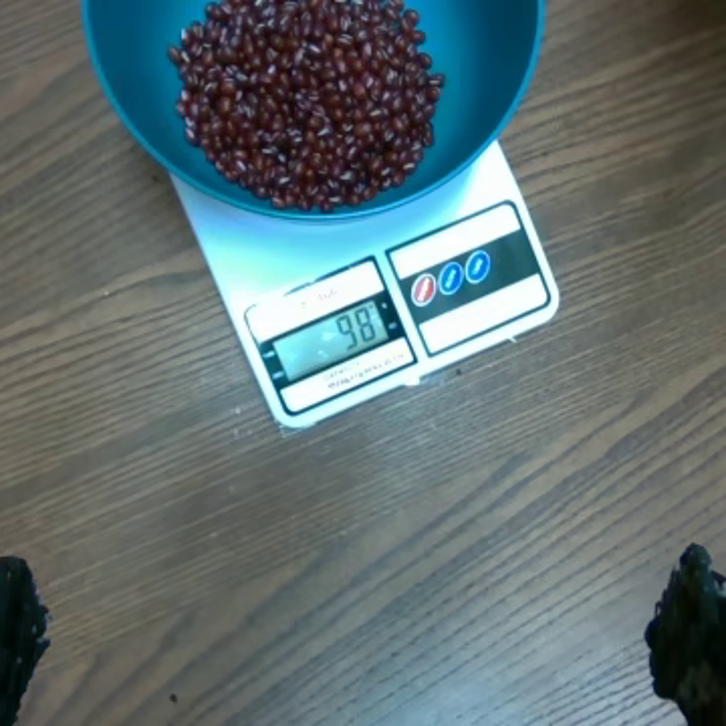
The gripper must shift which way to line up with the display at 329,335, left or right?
left
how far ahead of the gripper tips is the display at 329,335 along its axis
approximately 21.8cm
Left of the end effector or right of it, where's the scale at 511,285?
right
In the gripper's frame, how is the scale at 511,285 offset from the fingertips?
right: 7.4cm, down: 3.4cm, forward: 23.6cm
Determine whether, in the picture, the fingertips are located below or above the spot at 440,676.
above
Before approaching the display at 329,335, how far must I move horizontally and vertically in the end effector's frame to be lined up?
left: 1.5cm, down: 5.3cm
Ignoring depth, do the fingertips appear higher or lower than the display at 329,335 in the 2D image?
lower
